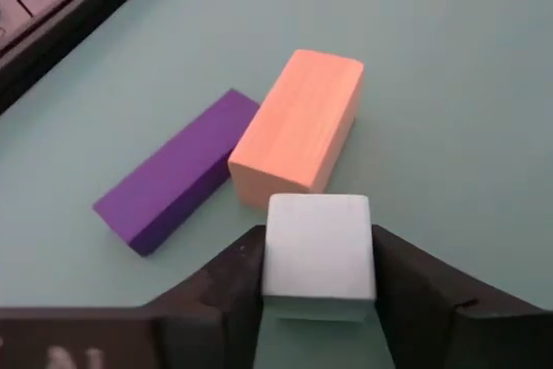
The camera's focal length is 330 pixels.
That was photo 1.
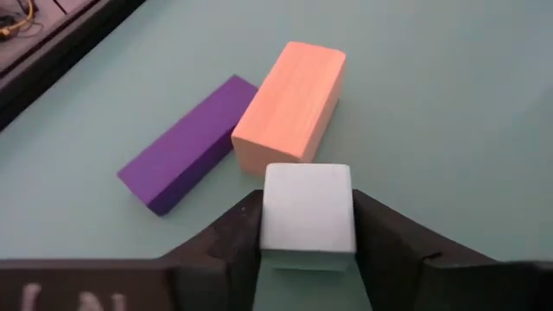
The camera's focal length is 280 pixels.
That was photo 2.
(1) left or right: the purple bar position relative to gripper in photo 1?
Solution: left
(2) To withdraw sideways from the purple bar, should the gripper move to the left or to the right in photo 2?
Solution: right
